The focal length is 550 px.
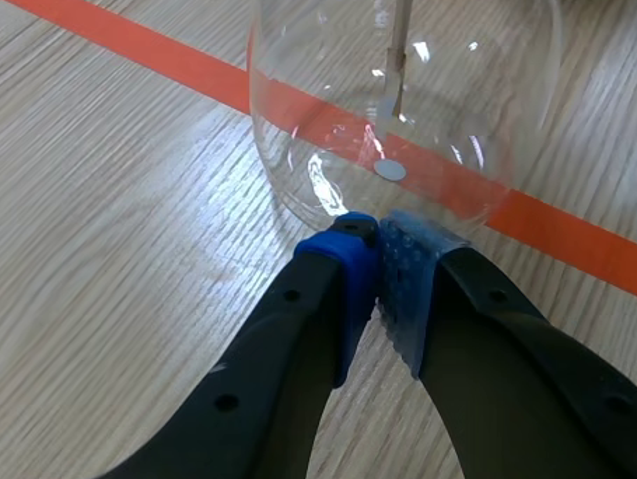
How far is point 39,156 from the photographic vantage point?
0.218 m

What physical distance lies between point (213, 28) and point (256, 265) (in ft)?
0.403

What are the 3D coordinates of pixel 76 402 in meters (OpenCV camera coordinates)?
(-0.074, 0.050, 0.172)

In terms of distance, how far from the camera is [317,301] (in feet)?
0.339

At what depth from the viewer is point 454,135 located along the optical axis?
0.213 metres

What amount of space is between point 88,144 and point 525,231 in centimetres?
17.1

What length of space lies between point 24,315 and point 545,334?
166 millimetres

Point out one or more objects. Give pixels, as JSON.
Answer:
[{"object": "flask", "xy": [303, 77]}]

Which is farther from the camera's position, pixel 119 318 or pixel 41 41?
pixel 41 41

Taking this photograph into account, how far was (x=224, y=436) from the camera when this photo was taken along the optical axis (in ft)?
0.236

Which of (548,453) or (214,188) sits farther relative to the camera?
(214,188)

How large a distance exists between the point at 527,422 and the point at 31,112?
22.4 cm

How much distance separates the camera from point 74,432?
0.168 meters

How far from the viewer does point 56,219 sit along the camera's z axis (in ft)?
0.669

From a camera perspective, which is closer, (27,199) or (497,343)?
(497,343)

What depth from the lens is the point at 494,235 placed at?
193mm

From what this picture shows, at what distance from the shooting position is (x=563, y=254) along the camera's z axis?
189 mm

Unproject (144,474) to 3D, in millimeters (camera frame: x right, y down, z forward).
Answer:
(-20, 27, 66)
